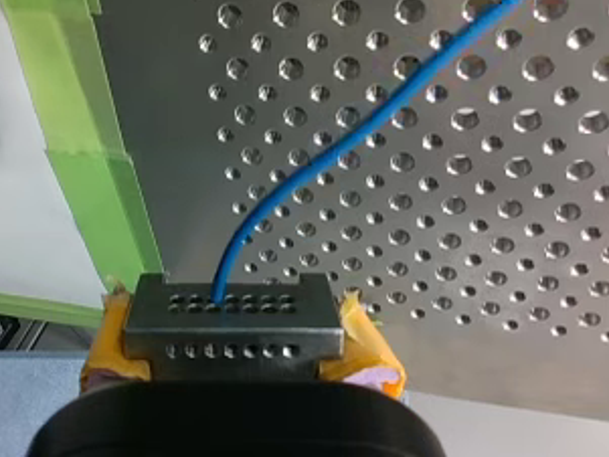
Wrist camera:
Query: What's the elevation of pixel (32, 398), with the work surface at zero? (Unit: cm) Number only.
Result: 3.5
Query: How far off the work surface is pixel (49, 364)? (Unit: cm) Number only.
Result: 2.4
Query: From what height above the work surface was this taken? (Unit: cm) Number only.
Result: 19.6
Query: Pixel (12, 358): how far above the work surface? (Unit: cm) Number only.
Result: 2.9
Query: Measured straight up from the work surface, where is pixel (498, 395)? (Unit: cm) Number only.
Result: 0.0
